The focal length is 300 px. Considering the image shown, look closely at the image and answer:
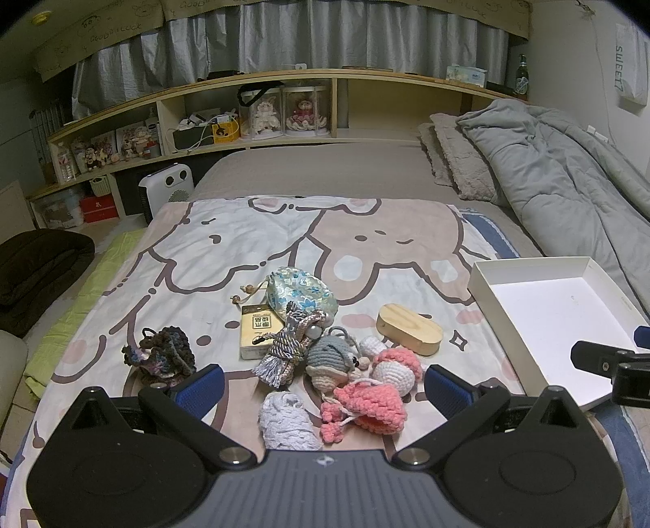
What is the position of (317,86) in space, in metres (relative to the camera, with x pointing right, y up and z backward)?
(-0.026, 0.802, -0.958)

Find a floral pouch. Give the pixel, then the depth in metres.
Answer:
(302, 293), 0.388 metres

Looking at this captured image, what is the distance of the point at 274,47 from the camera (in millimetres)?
1015

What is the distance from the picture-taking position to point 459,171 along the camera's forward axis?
0.785m

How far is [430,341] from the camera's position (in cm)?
35.5

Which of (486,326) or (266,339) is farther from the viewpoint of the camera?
(486,326)

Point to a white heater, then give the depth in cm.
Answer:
[166,191], 99.0 cm

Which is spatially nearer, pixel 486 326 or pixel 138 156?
pixel 486 326

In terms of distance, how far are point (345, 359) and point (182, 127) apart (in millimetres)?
1270

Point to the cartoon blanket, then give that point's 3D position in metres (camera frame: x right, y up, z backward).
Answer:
(227,243), at (-0.181, 0.098, -0.541)

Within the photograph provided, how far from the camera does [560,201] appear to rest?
55.0cm

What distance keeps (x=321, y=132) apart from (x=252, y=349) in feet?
3.432

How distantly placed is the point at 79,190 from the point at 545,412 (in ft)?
5.931

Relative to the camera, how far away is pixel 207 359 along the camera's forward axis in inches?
13.49

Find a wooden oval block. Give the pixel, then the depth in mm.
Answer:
[408, 329], 370 mm

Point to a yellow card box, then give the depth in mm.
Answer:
[258,330], 354 mm

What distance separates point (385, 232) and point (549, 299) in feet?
1.113

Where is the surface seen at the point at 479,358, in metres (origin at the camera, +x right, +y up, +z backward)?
(0.204, -0.082, -0.355)

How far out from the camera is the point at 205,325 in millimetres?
390

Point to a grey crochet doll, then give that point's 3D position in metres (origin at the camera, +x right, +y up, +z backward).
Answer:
[331,360], at (0.008, -0.065, -0.306)

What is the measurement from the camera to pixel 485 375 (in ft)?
1.090

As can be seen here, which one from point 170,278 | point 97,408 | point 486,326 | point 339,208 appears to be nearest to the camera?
point 97,408

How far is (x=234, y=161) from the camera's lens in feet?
3.122
